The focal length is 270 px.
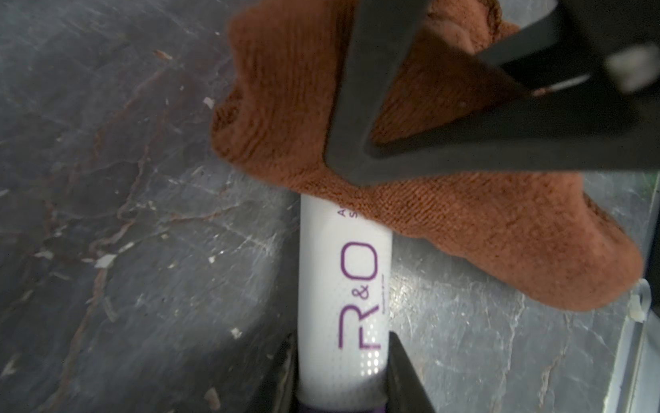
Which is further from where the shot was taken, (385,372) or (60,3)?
(60,3)

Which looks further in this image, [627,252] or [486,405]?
[486,405]

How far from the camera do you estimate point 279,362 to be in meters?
0.08

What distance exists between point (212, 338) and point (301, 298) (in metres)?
0.04

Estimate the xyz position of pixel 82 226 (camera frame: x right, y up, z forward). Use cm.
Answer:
(-8.1, -0.6, 8.9)

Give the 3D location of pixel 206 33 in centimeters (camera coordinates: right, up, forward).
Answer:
(-5.3, 7.0, 11.7)

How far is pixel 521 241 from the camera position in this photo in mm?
82

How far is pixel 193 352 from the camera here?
9.1 cm

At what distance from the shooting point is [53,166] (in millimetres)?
91

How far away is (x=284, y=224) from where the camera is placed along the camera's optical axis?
10.9 cm

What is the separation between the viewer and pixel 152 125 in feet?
0.34

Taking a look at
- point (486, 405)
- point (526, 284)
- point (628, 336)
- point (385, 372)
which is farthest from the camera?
point (628, 336)

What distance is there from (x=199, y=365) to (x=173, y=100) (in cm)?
9.1

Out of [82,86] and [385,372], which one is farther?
[82,86]

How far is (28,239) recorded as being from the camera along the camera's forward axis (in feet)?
0.28

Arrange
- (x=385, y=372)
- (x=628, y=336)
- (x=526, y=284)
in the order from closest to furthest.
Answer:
(x=385, y=372) < (x=526, y=284) < (x=628, y=336)

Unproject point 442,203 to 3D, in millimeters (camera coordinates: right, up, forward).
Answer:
(34, 1, 81)

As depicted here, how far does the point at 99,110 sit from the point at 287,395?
0.361 feet

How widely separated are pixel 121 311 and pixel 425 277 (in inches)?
4.57

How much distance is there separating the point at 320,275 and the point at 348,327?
0.052ft

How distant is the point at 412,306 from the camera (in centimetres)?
11.8

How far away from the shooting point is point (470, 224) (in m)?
0.08

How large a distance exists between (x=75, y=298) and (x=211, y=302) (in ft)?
0.13
